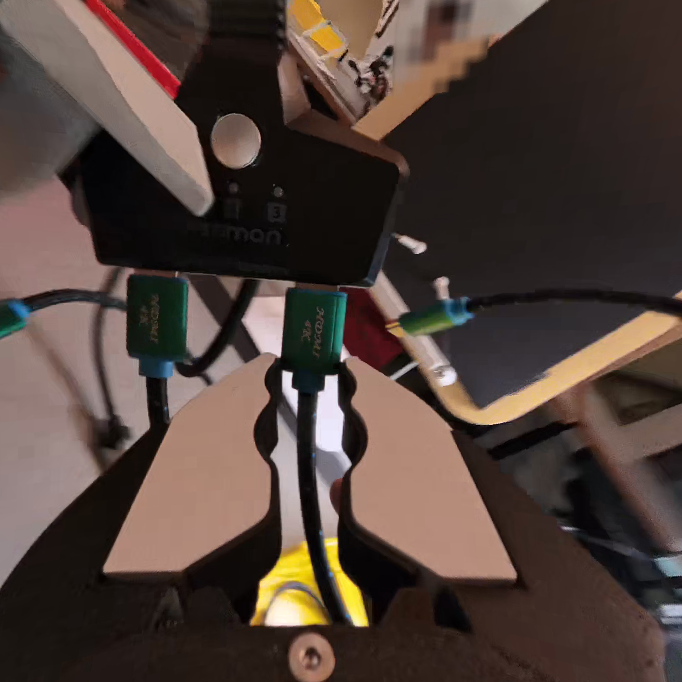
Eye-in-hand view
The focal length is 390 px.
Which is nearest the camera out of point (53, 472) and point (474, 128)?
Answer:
point (53, 472)
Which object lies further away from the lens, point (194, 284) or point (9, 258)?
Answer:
point (194, 284)
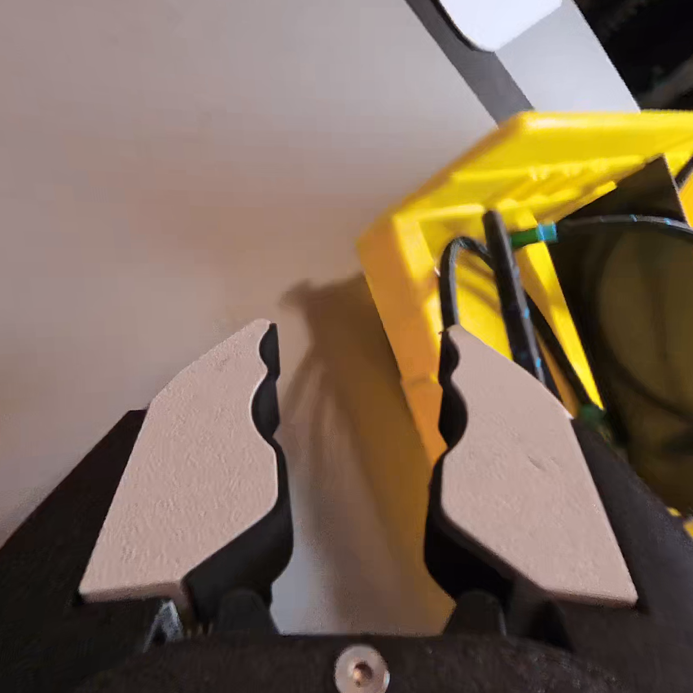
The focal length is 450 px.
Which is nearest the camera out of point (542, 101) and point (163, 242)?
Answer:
point (163, 242)
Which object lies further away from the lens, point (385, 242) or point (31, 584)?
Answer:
point (385, 242)
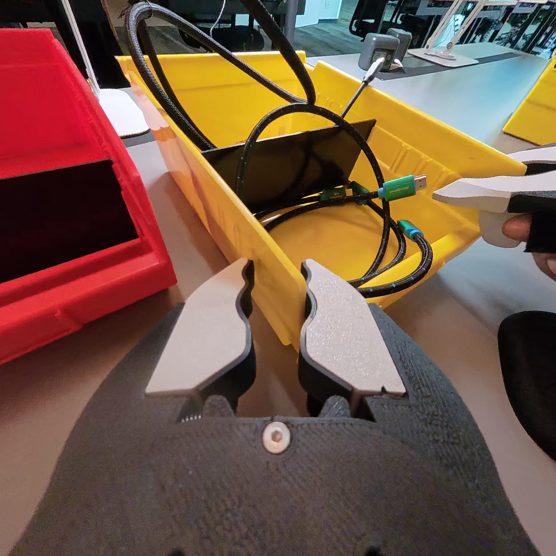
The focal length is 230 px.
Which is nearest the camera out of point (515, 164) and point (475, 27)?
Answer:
point (515, 164)
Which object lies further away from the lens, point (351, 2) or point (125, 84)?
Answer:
point (351, 2)
